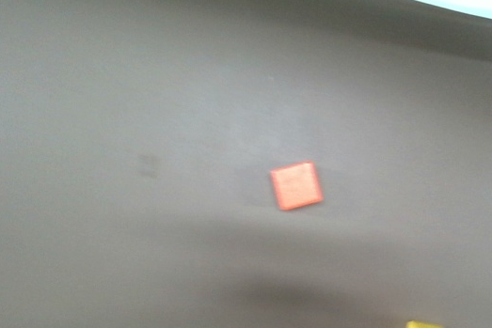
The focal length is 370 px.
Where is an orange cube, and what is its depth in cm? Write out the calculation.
Position in the image: (297, 186)
Edges: (274, 191), (319, 180)
Size in pixels = sqrt((319 - 274)^2 + (191 - 180)^2) = 46 px
Actual size: about 5.5 cm
Depth = focal length * actual size / size in pixels = 370 * 5.5 / 46 = 44.2 cm
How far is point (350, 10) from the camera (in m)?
0.459
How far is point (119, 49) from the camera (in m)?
0.450
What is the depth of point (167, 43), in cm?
45.3
